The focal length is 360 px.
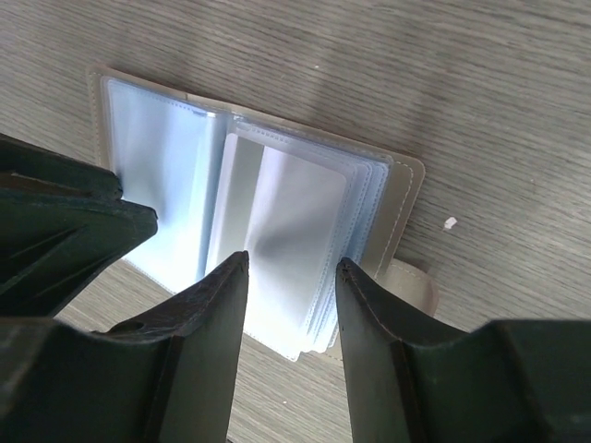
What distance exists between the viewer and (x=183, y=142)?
0.15 meters

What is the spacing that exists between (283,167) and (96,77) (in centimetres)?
11.0

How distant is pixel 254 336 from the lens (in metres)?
0.19

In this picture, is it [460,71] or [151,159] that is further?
[151,159]

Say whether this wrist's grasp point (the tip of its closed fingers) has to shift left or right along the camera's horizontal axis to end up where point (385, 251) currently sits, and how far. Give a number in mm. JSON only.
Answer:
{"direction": "right", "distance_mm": 38}

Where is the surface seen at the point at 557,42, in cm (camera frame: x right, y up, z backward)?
(7.8, 5.3, -10.7)

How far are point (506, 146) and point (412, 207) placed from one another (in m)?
0.04

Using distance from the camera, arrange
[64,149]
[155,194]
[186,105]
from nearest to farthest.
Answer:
1. [186,105]
2. [155,194]
3. [64,149]

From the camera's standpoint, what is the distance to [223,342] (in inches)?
3.89

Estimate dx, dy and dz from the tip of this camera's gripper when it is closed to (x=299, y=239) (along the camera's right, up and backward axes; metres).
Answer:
(0.004, 0.010, -0.001)

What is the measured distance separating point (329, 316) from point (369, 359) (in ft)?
0.27

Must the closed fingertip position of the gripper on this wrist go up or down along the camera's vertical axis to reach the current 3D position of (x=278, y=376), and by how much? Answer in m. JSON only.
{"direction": "down", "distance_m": 0.066}

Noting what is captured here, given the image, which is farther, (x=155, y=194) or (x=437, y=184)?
(x=155, y=194)

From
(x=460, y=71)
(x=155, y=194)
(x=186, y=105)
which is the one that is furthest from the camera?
(x=155, y=194)

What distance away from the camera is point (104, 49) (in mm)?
168

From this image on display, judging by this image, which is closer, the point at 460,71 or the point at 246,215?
the point at 460,71

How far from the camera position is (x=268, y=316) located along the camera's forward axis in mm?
171

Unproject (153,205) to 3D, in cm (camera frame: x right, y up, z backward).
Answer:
(-7.0, 0.8, -17.7)

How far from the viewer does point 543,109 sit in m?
0.11

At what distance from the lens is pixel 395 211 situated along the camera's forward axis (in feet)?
0.46

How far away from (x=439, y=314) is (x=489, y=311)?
1.9 cm

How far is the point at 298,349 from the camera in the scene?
0.17 meters

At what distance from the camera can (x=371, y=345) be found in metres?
0.08

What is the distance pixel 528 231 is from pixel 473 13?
75mm

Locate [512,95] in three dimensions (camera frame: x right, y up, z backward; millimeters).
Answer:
(69, 41, -116)

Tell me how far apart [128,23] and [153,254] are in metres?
0.11

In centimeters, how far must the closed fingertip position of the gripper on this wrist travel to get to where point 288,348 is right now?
5.3
